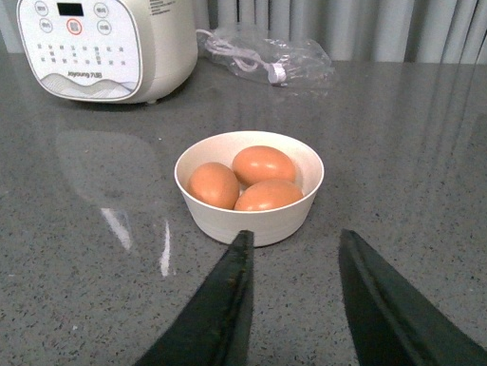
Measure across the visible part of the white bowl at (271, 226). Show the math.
True span: about 10.9 cm
Edges: (179, 188), (317, 188)
Apparent span = 317 - 179 = 138 px
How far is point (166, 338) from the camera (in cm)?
6.4
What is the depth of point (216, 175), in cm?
30.4
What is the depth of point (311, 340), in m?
0.226
